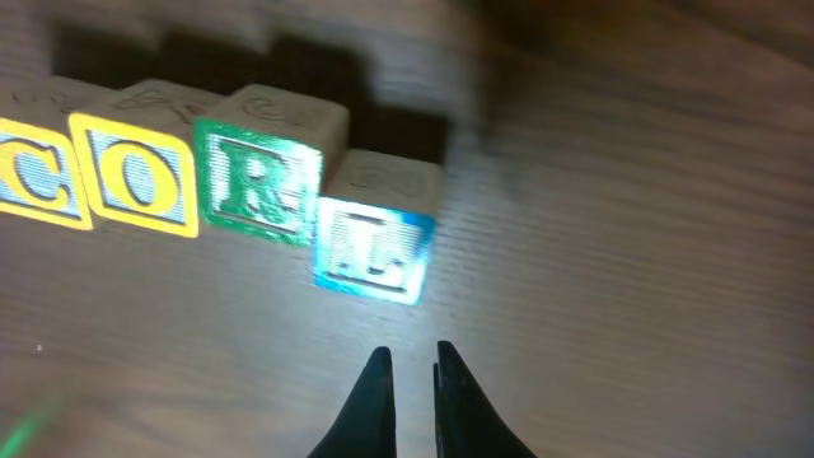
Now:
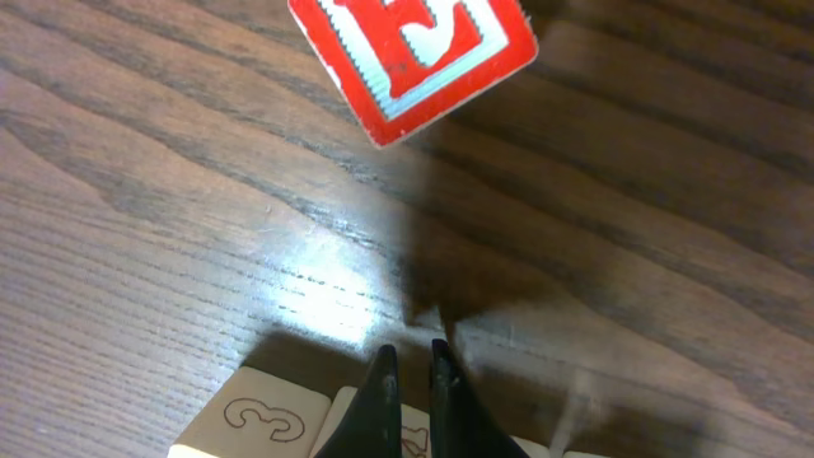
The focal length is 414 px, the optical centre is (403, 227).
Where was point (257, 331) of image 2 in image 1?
[46, 37]
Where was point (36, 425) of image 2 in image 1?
out of view
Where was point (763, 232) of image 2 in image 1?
out of view
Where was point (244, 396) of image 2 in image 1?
[43, 91]
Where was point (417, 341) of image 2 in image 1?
[195, 22]
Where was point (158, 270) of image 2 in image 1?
out of view
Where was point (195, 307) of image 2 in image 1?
out of view
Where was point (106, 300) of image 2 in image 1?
out of view
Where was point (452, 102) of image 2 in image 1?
out of view
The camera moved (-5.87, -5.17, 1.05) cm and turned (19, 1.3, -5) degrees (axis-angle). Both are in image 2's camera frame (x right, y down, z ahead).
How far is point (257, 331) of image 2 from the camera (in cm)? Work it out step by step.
Same point in image 1: (46, 37)
Lens distortion: small
Without the rotation = (46, 37) rotated by (-19, -1.3, 5) degrees = (77, 157)
Shift in x = 77 - 257 = -180 px
Pixels from centre = 77 - 403 = -326 px
Depth = (focal length × move right - pixels from centre × move ahead) / shift = (414 × (-5.87) - (-326) × 1.05) / (-180) = (-2430.18 - (-342.3)) / (-180) = -2087.88 / (-180) = 11.6 cm
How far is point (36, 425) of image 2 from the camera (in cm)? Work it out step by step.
Same point in image 1: out of view, so can't triangulate
Estimated depth ≈ 13.4 cm
